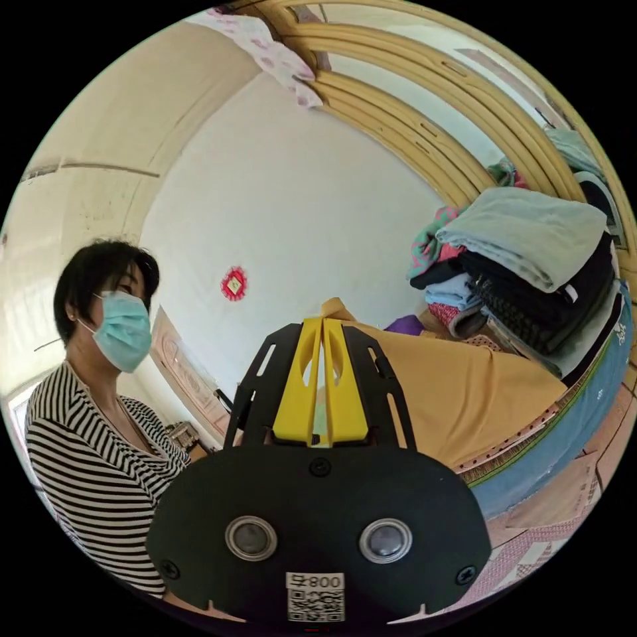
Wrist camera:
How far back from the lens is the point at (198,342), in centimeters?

182.1

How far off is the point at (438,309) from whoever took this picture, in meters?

0.853

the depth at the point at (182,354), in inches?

78.6

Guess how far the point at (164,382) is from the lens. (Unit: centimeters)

202.8

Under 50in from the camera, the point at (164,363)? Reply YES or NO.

NO

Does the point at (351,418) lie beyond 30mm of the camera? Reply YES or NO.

YES

